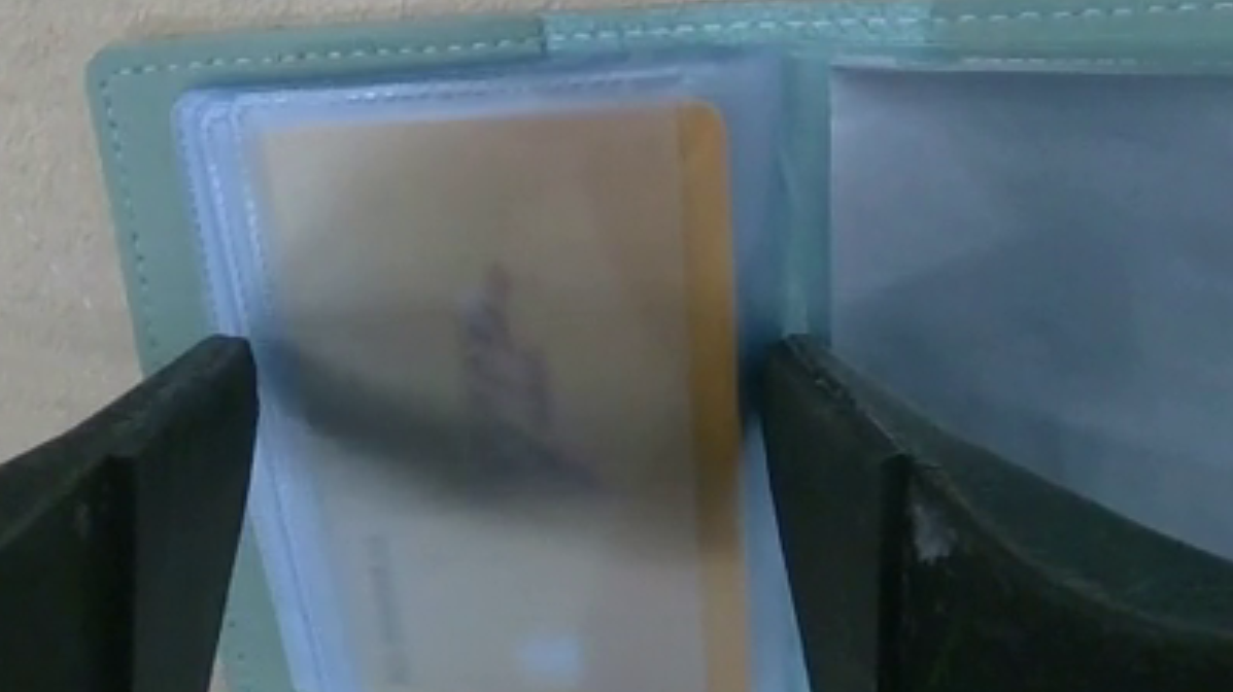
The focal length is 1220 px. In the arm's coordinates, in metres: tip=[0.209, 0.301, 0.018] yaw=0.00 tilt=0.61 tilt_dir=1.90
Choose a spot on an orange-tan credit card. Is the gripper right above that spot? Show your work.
Orange-tan credit card: pixel (508, 282)
Going straight down, the gripper lands at: (516, 351)
Offset right in the picture ≈ -0.001 m
Offset up in the picture ≈ 0.010 m
Picture right, in the arm's axes = (cos(yaw), sin(yaw)) = (cos(0.00), sin(0.00)) = (1.000, 0.000)
Picture up, in the arm's axes = (-sin(yaw), cos(yaw)) = (0.000, 1.000)
Move = offset right * picture right + offset up * picture up = -0.001 * (1.000, 0.000) + 0.010 * (0.000, 1.000) = (-0.001, 0.010) m
Target = tip + move = (0.209, 0.301) + (-0.001, 0.010) = (0.208, 0.311) m
Distance to move = sqrt((-0.001)^2 + 0.010^2) = 0.010 m
Lined up (within 0.02 m)? 0.010 < 0.02, so yes
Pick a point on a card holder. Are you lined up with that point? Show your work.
Card holder: pixel (1148, 233)
Going straight down, the gripper lands at: (516, 351)
Offset right in the picture ≈ 0.072 m
Offset up in the picture ≈ 0.020 m
Picture right, in the arm's axes = (cos(yaw), sin(yaw)) = (cos(0.00), sin(0.00)) = (1.000, 0.000)
Picture up, in the arm's axes = (-sin(yaw), cos(yaw)) = (0.000, 1.000)
Move = offset right * picture right + offset up * picture up = 0.072 * (1.000, 0.000) + 0.020 * (0.000, 1.000) = (0.072, 0.020) m
Target = tip + move = (0.209, 0.301) + (0.072, 0.020) = (0.281, 0.321) m
Distance to move = sqrt(0.072^2 + 0.020^2) = 0.075 m
Lined up (within 0.02 m)? 0.075 >= 0.02, so no
